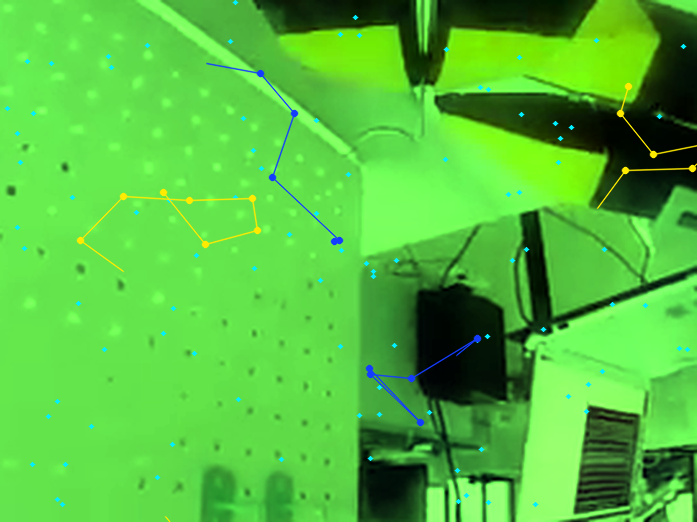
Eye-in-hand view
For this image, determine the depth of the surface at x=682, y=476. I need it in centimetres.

393.3

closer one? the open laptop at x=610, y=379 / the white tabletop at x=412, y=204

white tabletop

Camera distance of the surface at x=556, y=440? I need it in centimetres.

63.9

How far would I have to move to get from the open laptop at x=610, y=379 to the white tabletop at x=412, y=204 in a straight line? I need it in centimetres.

41.9

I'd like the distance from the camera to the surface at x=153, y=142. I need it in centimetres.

32.3

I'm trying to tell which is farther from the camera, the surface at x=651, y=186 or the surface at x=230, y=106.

surface at x=230, y=106

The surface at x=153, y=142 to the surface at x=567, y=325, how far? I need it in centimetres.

49.7

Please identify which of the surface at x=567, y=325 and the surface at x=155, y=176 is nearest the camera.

surface at x=155, y=176

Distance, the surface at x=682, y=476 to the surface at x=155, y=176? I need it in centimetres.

513.9

